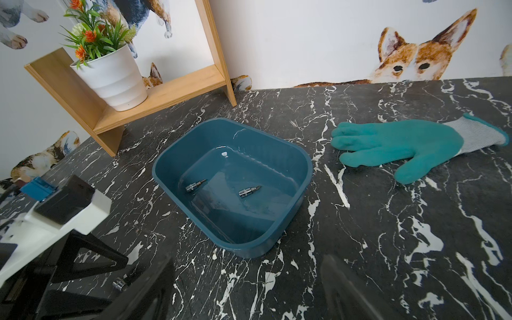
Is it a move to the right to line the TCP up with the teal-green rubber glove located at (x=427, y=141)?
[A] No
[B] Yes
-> [B] Yes
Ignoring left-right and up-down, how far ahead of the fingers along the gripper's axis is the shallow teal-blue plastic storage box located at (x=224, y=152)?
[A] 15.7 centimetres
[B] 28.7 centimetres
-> [B] 28.7 centimetres
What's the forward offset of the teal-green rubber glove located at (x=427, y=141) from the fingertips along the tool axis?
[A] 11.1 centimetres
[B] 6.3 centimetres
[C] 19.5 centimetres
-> [C] 19.5 centimetres
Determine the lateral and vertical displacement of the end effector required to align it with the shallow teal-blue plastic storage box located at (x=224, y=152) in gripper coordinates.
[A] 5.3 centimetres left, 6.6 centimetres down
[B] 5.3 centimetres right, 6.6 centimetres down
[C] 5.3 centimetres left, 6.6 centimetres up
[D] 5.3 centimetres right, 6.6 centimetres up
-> [A] 5.3 centimetres left, 6.6 centimetres down
